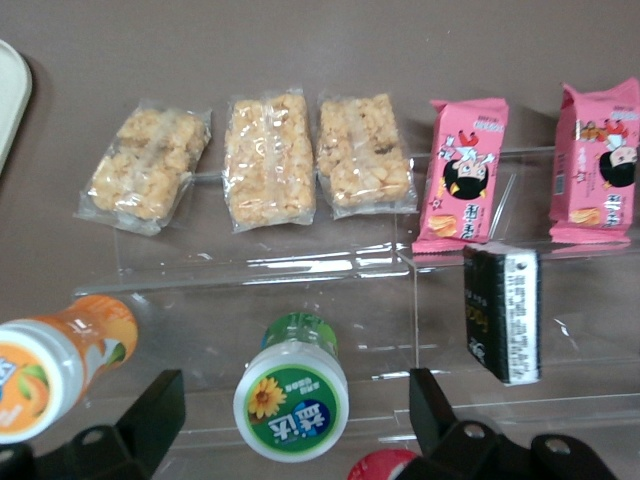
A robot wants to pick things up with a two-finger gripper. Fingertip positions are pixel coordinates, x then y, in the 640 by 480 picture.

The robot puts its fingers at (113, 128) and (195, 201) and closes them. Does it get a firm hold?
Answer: Yes

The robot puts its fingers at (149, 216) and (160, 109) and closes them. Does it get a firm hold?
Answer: No

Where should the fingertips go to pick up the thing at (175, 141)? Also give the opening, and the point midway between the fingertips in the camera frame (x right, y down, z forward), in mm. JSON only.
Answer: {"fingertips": [[104, 146], [205, 183]], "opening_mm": 88, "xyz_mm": [-139, -62, 315]}

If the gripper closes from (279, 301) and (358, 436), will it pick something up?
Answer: Yes

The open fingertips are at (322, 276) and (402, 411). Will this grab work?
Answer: No

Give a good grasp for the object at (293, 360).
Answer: [[224, 373], [363, 393]]

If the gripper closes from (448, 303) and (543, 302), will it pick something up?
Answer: Yes

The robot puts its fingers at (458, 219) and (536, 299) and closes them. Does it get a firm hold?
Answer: No

